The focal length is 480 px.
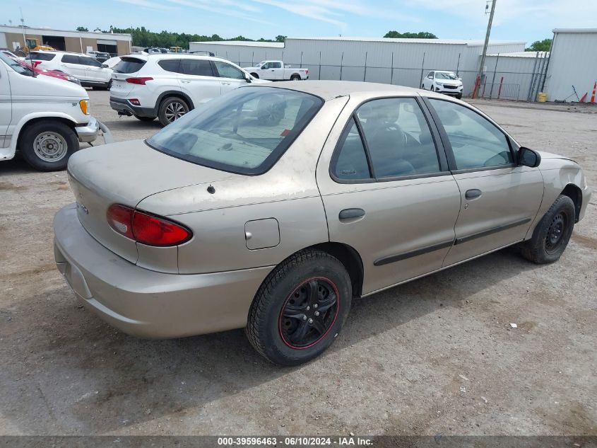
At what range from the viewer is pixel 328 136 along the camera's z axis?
9.36 feet

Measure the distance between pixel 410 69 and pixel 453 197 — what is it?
118 ft

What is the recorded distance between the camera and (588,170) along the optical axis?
354 inches

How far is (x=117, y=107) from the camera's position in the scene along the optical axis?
11.2m

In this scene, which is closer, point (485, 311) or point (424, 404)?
point (424, 404)

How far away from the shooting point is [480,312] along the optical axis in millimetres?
3709

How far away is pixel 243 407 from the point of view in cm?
255

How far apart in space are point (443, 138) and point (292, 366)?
76.4 inches

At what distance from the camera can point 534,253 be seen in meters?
4.52

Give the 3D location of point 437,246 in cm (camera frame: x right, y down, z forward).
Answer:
(99, 16, 341)

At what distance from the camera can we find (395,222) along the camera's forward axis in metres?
3.05

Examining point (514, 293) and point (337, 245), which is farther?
point (514, 293)

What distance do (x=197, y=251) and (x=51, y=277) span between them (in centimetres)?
216

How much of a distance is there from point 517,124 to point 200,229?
54.7 ft

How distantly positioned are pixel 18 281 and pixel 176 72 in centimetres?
861

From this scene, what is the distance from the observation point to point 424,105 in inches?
138

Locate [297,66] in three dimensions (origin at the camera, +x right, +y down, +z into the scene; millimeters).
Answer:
(-64, -14372, 43469)

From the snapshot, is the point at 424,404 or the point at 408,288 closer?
the point at 424,404

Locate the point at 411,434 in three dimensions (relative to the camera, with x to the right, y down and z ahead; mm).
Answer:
(578, 1073, 2436)

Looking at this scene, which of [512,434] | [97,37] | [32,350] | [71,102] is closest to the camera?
[512,434]

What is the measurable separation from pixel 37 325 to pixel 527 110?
2457 centimetres

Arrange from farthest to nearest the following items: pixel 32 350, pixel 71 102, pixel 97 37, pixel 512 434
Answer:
pixel 97 37, pixel 71 102, pixel 32 350, pixel 512 434

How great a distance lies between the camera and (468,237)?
361cm
